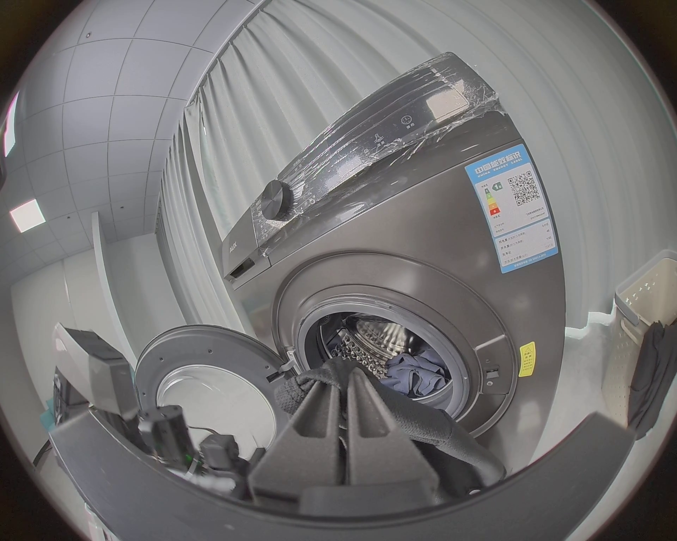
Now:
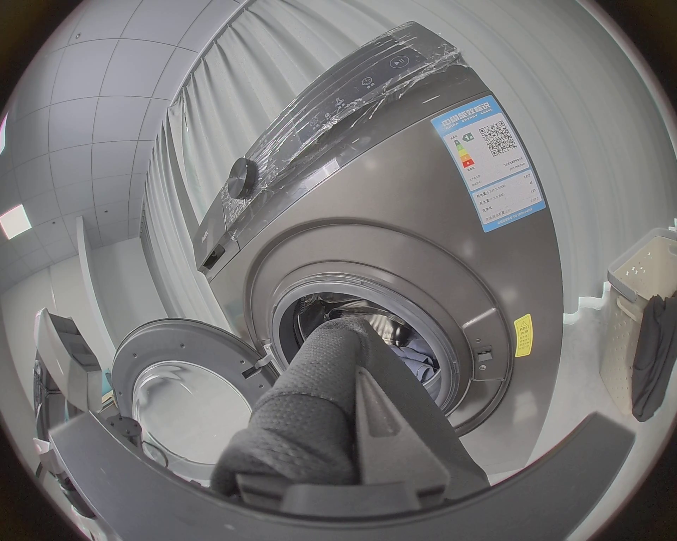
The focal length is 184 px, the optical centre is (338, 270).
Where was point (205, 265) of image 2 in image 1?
[232, 274]
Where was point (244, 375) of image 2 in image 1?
[268, 379]
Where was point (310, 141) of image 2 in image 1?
[349, 175]
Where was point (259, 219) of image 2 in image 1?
[292, 240]
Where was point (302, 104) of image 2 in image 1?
[339, 134]
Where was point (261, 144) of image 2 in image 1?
[296, 169]
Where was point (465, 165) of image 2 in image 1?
[492, 213]
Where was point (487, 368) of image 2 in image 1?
[494, 384]
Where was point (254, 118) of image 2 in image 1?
[273, 123]
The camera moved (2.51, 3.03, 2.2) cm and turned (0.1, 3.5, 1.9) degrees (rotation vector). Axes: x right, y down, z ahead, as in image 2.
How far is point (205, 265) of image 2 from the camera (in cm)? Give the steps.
Match in image 1: (232, 274)
Lens distortion: too large to triangulate
Depth: about 35.7 cm
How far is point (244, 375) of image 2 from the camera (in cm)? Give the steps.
Match in image 1: (268, 379)
Lens distortion: too large to triangulate
Depth: about 31.2 cm
